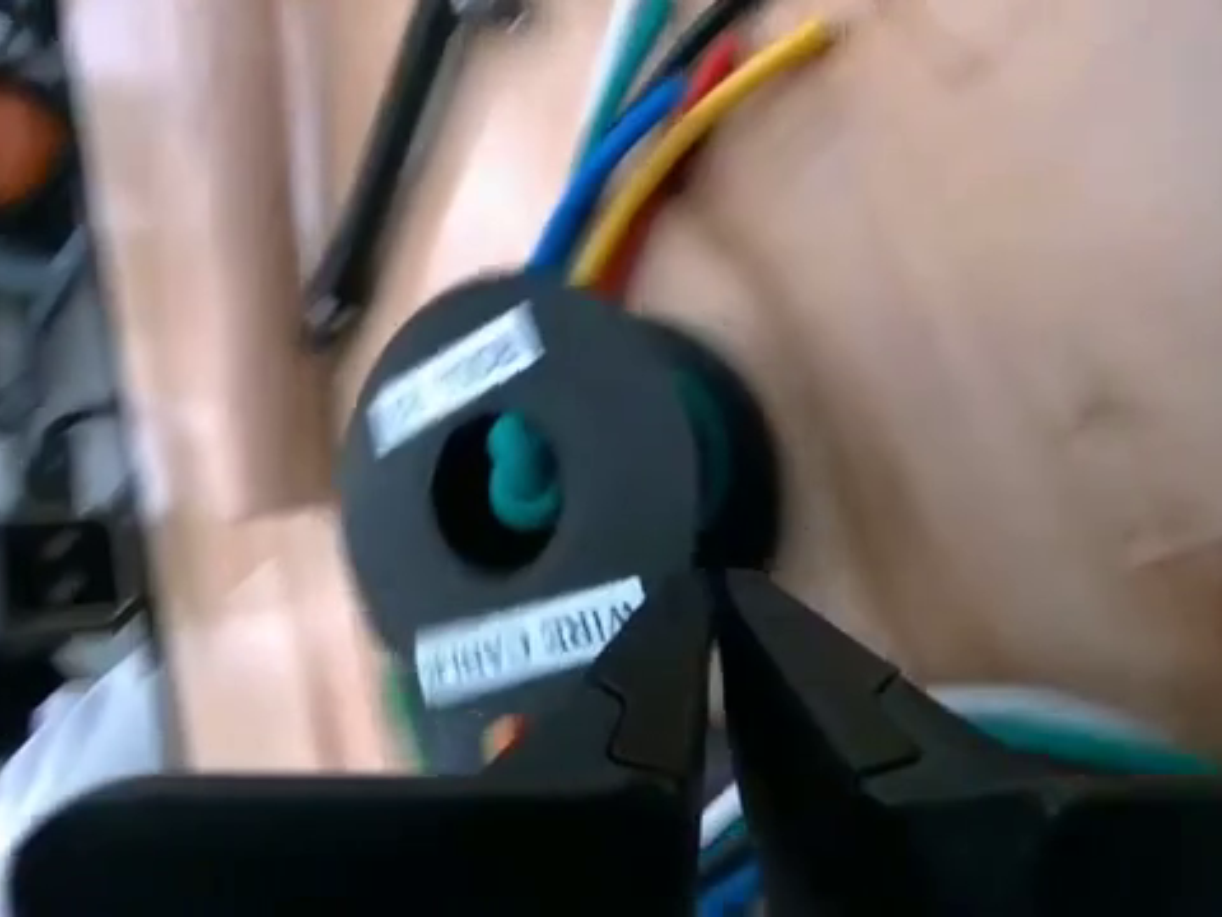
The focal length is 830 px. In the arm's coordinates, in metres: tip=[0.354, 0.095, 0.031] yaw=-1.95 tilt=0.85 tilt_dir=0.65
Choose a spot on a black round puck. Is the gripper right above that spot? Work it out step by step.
Black round puck: pixel (528, 472)
Going straight down, the gripper lands at: (838, 575)
Error right in the image ≈ -0.028 m
Error up in the image ≈ 0.016 m
Image right, in the arm's axes = (cos(yaw), sin(yaw)) = (cos(-1.95), sin(-1.95)) = (-0.370, -0.929)
Image up, in the arm's axes = (-sin(yaw), cos(yaw)) = (0.929, -0.370)
Move = error right · image right + error up · image up = -0.028 · (-0.370, -0.929) + 0.016 · (0.929, -0.370) = (0.025, 0.020) m
Goal = tip + move = (0.354, 0.095) + (0.025, 0.020) = (0.379, 0.115) m
Length of the move = √(0.025² + 0.020²) = 0.032 m
Lined up (within 0.02 m)? 0.032 ≥ 0.02, so no
